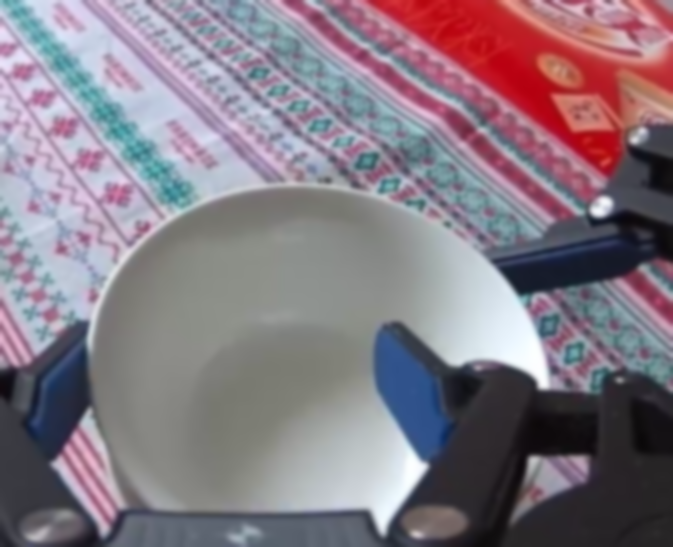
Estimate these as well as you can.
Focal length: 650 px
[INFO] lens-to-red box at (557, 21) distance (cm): 49.5
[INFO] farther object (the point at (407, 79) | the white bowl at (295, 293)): point at (407, 79)
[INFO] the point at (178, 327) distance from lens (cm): 16.2
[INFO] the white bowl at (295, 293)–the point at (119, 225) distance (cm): 13.0
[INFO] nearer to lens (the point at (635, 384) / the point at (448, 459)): point at (448, 459)
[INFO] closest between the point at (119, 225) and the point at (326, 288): point at (326, 288)
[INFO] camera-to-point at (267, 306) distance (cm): 18.2
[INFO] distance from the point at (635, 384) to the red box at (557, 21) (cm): 47.3
